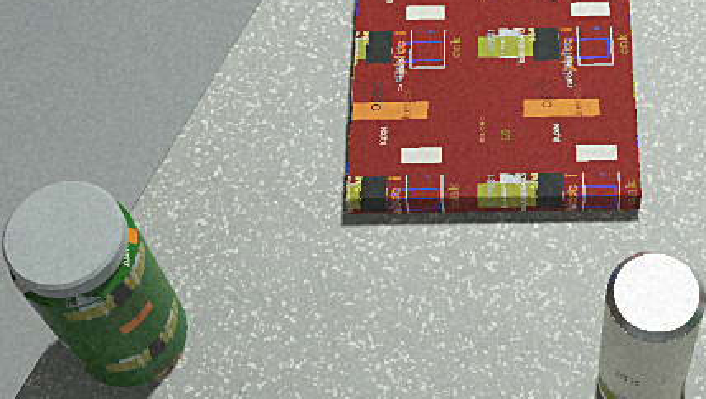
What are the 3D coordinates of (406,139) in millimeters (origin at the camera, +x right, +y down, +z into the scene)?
(35, -40, 907)

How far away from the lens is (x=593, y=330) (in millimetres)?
851

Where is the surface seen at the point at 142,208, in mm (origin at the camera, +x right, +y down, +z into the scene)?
(-139, 6, 931)

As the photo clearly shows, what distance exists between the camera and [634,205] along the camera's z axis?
880mm

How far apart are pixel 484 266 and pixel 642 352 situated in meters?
0.178

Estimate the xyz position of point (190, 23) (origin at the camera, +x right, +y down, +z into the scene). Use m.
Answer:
(-0.209, -0.227, 1.794)

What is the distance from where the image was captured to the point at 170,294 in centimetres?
84.2

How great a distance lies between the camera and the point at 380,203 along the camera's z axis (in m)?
0.894

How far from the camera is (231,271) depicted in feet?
2.958

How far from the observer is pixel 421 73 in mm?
930

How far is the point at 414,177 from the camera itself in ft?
2.929

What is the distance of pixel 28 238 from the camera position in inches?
29.83

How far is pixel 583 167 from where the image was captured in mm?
881
